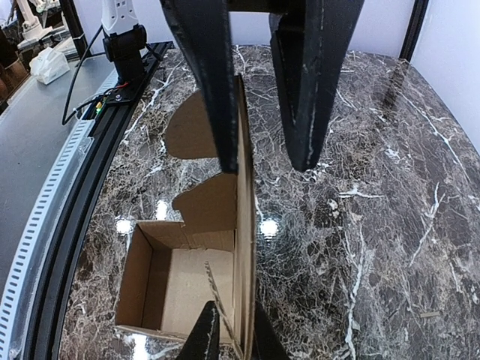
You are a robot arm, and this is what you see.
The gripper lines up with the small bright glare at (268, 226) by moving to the right.
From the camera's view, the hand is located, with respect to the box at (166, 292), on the right.
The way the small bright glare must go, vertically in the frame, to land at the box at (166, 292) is down.
